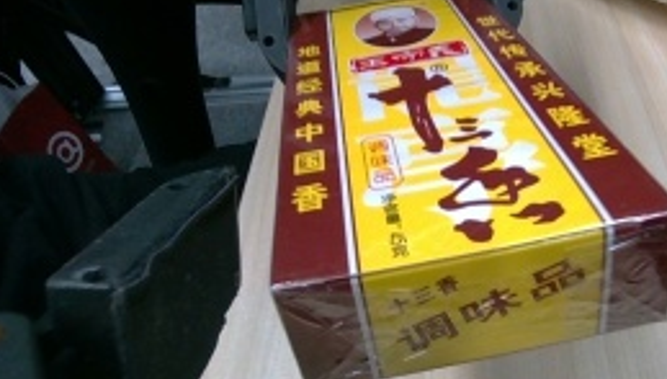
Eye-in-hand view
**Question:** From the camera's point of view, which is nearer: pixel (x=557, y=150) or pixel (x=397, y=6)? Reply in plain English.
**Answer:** Going with pixel (x=557, y=150).

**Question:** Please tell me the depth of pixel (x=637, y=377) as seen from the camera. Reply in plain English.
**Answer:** Roughly 174 mm.

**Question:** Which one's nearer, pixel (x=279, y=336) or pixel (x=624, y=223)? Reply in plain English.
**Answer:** Pretty sure it's pixel (x=624, y=223).

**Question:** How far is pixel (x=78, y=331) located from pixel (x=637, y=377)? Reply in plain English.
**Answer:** approx 172 mm

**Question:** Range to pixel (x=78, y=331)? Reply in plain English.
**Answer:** The depth is 68 mm.

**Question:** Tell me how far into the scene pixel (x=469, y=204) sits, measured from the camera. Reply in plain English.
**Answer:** Somewhere near 87 mm.

